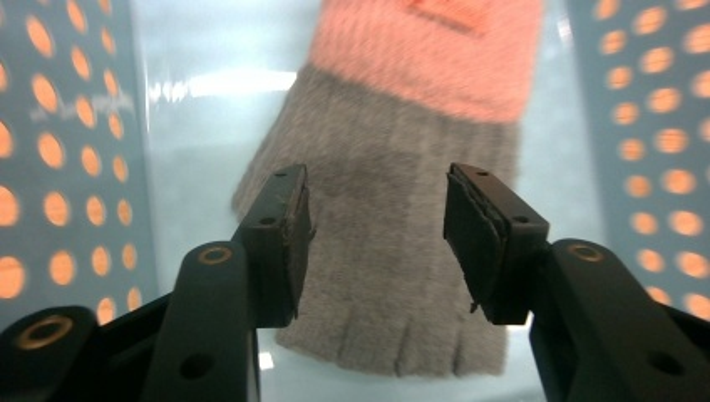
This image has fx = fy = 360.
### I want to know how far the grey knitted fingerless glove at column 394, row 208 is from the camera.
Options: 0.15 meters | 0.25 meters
0.15 meters

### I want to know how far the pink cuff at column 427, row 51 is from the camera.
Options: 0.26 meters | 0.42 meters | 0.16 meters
0.16 meters

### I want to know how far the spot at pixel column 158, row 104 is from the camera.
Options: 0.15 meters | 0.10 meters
0.15 meters

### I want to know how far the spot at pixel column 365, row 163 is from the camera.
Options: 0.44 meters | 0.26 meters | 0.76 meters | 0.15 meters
0.15 meters

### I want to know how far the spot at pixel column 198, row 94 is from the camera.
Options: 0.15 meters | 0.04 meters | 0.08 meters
0.15 meters

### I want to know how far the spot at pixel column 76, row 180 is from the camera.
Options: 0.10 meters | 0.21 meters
0.10 meters

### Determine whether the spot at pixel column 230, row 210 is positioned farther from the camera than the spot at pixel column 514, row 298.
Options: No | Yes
Yes

